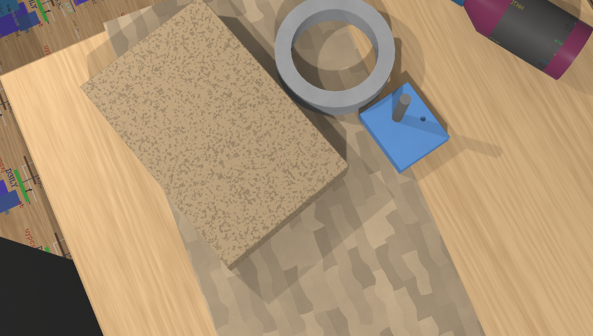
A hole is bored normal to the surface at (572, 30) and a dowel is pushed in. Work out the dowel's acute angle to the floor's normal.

7 degrees

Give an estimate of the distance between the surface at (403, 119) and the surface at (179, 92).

19.2 cm

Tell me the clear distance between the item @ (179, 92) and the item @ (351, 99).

0.8 cm

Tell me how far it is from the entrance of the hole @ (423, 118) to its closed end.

0.4 cm

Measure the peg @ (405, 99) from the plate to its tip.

4.9 cm

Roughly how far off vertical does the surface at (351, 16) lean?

1 degree

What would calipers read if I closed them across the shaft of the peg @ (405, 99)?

0.9 cm

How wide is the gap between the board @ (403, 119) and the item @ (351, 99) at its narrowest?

0.5 cm

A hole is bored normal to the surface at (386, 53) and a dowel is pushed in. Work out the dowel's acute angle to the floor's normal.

0 degrees

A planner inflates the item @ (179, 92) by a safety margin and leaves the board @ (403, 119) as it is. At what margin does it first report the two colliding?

3.8 cm

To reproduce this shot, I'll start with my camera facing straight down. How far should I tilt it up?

13 degrees

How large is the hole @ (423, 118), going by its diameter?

0.5 cm

